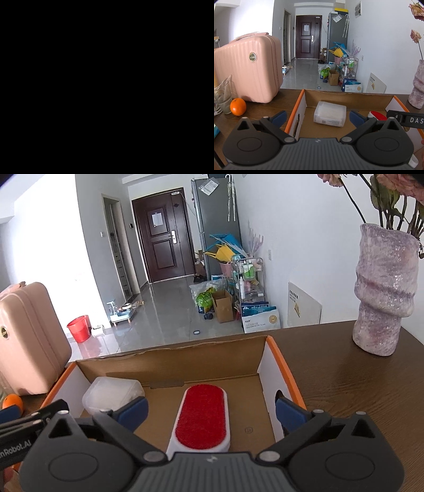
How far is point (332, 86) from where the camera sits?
7.044ft

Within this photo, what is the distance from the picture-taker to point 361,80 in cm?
163.7

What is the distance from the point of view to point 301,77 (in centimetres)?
259.1

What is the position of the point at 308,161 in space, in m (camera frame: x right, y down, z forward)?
(-0.005, 0.038, 0.039)

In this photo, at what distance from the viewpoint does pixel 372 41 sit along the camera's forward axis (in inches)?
46.72

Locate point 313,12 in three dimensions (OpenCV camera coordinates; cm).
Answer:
(-24.2, -331.0, 341.9)

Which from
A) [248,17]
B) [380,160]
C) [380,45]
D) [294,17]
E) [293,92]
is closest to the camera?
[380,160]

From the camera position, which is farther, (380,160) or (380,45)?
(380,45)

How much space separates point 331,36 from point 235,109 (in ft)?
9.173

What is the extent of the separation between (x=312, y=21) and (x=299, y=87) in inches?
132.28

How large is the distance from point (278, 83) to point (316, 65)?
3.361 metres

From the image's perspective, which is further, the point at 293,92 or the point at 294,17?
the point at 294,17

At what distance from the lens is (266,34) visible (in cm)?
27.7

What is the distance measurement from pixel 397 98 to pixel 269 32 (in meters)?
2.707

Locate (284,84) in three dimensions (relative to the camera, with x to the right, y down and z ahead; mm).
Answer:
(-776, -64, 2167)

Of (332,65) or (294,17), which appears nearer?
(332,65)

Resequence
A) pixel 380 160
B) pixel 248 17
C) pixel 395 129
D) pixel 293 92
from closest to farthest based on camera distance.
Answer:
pixel 380 160 → pixel 395 129 → pixel 293 92 → pixel 248 17

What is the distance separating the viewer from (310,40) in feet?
13.473

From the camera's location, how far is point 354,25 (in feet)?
5.928

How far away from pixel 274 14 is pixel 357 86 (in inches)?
102.46

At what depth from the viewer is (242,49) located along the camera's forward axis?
209 millimetres

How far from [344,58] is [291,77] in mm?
1445

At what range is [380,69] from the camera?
3.442 ft
